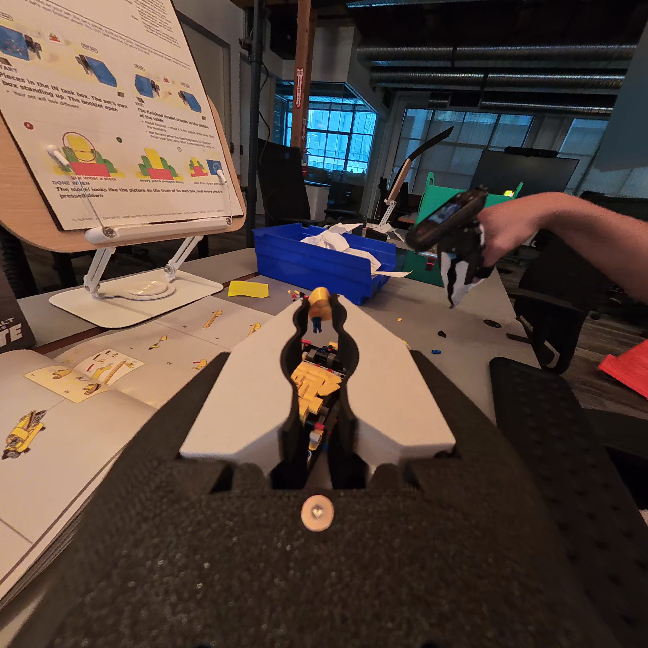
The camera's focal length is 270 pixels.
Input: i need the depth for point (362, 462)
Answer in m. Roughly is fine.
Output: 0.24 m
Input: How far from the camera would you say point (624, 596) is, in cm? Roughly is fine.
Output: 17 cm
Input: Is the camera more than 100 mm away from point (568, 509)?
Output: Yes
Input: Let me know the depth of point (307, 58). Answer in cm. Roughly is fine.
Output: 366 cm
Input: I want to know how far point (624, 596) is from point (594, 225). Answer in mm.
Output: 392 mm
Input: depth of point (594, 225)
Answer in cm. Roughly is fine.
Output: 36 cm
